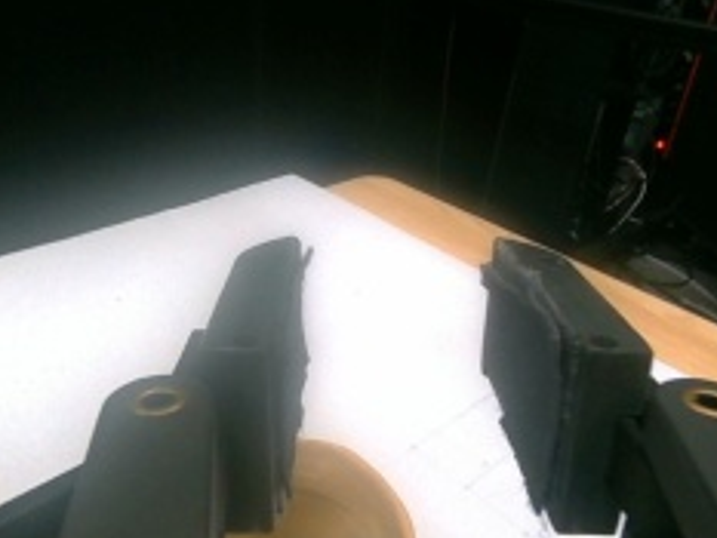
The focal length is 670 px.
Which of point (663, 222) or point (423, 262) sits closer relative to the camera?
point (423, 262)

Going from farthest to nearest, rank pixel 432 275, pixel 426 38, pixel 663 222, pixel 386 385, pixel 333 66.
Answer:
pixel 663 222 > pixel 426 38 > pixel 333 66 > pixel 432 275 > pixel 386 385

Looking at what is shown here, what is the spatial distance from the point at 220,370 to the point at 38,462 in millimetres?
240

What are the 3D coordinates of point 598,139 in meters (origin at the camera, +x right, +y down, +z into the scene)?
(0.602, -0.324, 1.694)

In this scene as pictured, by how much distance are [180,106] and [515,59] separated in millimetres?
599

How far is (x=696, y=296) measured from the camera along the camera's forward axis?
5.740 ft

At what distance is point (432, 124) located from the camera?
137.7 cm

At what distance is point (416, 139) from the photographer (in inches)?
55.47

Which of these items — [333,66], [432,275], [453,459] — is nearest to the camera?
[453,459]

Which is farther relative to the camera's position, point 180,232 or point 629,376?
point 180,232

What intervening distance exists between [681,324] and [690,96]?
1537mm

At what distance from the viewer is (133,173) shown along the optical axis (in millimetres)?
967

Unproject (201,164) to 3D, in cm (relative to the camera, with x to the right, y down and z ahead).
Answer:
(-25.0, -16.6, 106.1)

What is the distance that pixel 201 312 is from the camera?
37.3 cm

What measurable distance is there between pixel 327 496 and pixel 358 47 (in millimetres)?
1169

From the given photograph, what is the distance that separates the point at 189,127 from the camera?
3.343 ft

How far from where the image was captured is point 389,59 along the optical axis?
135.6 cm

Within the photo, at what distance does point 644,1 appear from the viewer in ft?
5.086

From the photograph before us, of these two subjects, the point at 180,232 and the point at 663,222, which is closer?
the point at 180,232

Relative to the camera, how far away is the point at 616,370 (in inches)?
2.95

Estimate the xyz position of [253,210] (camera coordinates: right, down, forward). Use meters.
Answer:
(-0.076, -0.042, 0.486)

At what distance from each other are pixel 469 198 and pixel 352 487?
1236 mm

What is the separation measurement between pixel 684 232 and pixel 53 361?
1808 millimetres
